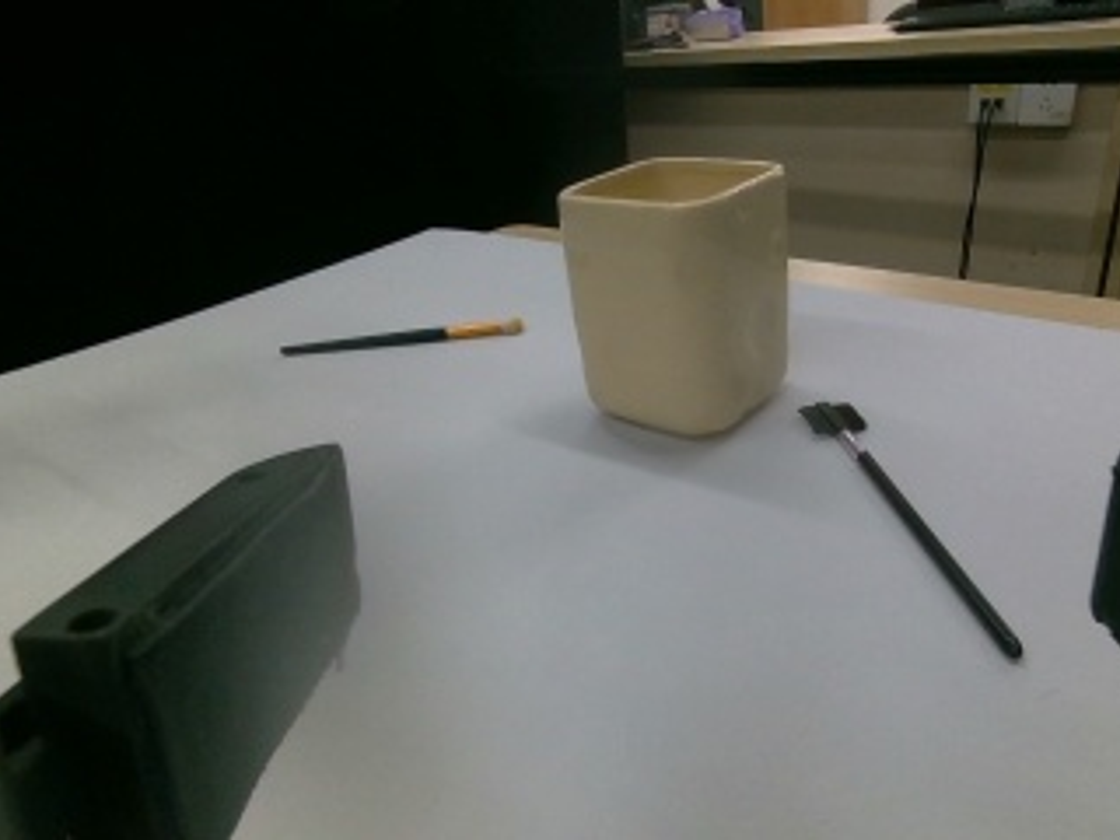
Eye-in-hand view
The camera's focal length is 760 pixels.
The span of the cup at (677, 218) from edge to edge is 9.8 cm.
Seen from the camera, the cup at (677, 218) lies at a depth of 29.7 cm.
